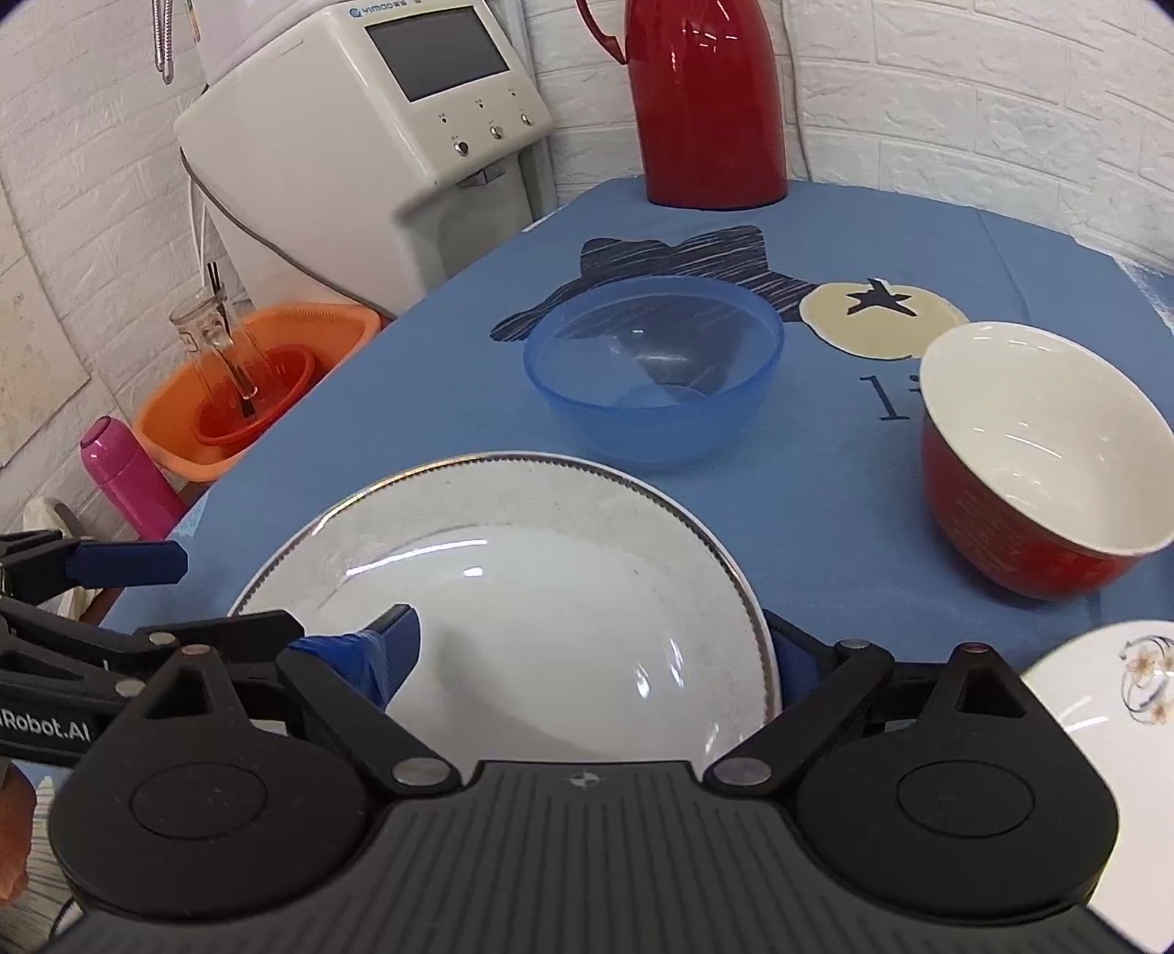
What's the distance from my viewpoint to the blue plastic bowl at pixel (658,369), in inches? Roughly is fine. approximately 10 in
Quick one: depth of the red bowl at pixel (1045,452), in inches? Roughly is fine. approximately 6 in
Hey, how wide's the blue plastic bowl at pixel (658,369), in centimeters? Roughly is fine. approximately 9 cm
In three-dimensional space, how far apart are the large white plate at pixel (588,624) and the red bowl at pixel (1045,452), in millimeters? approximately 183 mm
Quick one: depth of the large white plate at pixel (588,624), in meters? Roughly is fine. approximately 0.15 m
